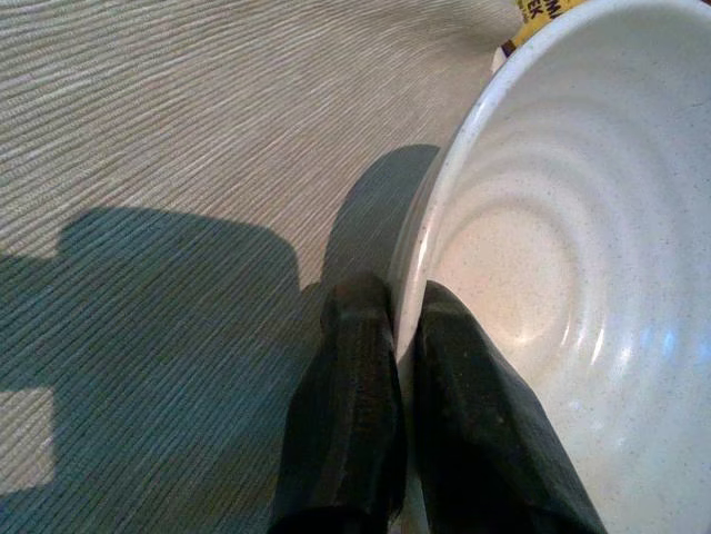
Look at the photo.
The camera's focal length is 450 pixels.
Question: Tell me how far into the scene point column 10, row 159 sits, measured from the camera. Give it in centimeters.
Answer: Looks like 8.0 cm.

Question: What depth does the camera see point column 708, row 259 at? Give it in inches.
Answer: Maybe 6.0 in.

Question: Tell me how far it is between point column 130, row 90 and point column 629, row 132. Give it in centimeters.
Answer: My estimate is 13.7 cm.

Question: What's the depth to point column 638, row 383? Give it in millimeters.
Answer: I'd estimate 163 mm.

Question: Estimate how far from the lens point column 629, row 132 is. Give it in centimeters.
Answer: It's about 13.6 cm away.

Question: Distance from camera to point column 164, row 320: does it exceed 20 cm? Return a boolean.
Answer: False

